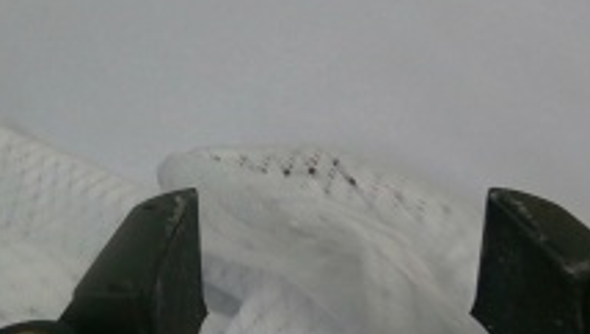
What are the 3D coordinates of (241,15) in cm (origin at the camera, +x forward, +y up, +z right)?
(24.8, 6.1, -2.1)

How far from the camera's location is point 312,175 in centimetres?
18.7

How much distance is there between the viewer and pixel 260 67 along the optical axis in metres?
0.230

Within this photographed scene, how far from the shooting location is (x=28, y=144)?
0.218 metres

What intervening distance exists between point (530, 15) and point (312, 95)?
88 millimetres

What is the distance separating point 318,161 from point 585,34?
11.2 centimetres

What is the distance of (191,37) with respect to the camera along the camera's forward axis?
0.801ft

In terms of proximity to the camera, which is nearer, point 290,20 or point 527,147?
point 527,147

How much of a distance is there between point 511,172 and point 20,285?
0.512ft

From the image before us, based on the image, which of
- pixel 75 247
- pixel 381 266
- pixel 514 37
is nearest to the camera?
pixel 381 266

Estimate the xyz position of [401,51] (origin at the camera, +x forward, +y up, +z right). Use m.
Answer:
(0.226, 0.043, 0.040)

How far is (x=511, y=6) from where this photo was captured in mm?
231

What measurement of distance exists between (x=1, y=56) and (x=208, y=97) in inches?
3.75

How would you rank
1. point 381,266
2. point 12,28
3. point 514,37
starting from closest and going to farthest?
point 381,266 → point 514,37 → point 12,28

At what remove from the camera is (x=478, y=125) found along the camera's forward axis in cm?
20.3

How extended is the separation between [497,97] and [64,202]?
0.497ft

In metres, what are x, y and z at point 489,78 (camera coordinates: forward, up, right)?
(0.213, 0.031, 0.069)

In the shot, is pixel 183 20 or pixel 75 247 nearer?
pixel 75 247

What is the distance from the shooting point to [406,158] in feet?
0.650

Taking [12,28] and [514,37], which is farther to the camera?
[12,28]

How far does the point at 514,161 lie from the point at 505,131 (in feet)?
0.041

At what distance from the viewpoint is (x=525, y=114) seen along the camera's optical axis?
0.666 ft

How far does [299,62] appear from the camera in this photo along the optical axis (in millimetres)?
229
